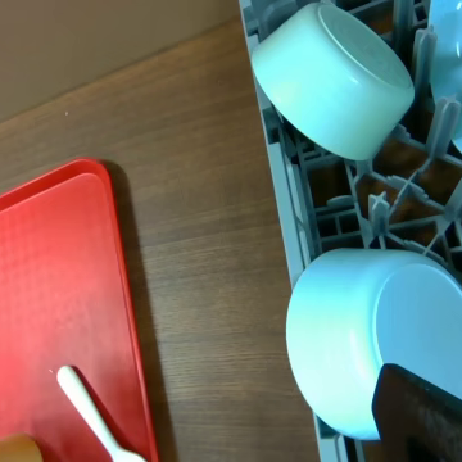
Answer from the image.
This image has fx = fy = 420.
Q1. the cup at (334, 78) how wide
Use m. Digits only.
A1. 0.102

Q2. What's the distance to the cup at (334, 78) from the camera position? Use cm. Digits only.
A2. 25.4

